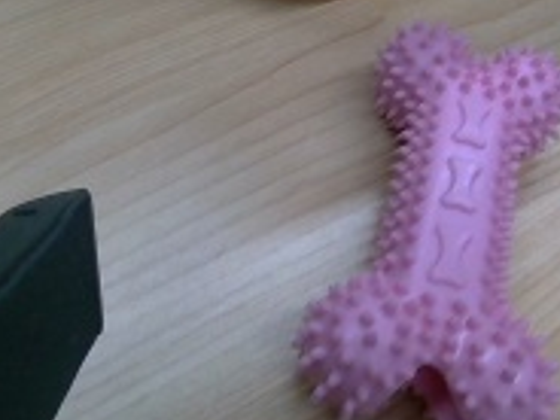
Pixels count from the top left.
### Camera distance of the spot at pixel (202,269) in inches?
7.0 inches

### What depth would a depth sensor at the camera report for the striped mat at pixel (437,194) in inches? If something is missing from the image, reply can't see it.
can't see it

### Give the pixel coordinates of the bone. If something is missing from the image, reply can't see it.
(448,223)

